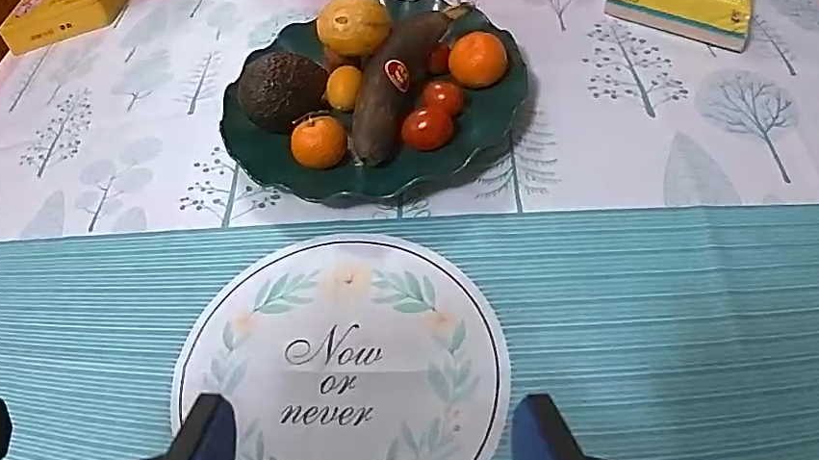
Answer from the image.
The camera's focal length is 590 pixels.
Query: If this image were split down the middle into two tiles, which tile would hold the dark rough avocado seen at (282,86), left or right? Return JSON.
Result: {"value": "left"}
Query: If the tomato seen at (426,129) were nudged slightly to the left in the image, would the gap between it and the dark rough avocado in the photo shrink? Return JSON.
Result: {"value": "yes"}
